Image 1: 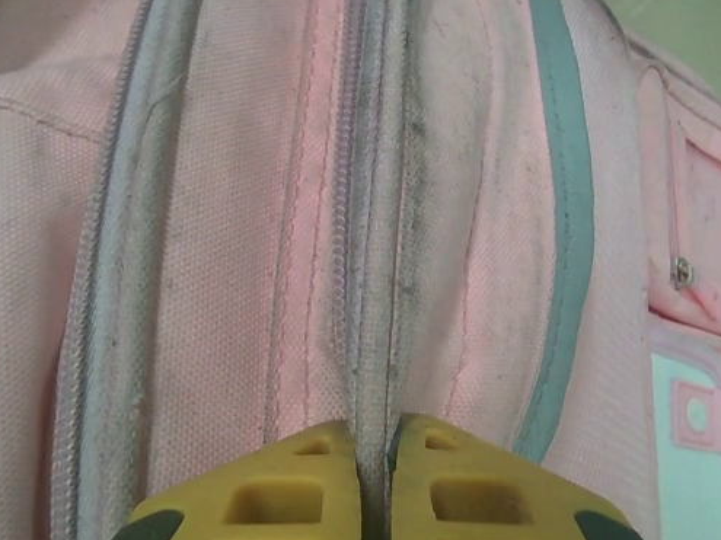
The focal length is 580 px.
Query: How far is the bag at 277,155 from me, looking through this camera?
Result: About 5 inches.
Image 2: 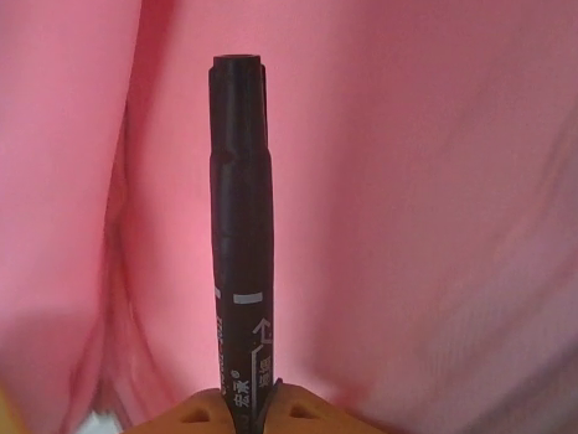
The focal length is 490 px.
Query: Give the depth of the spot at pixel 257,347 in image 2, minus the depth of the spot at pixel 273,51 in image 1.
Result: -2 inches.
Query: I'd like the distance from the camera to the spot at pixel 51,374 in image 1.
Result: About 5 inches.
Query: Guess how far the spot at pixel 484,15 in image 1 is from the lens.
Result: About 5 inches.
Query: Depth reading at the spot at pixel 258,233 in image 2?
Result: About 3 inches.
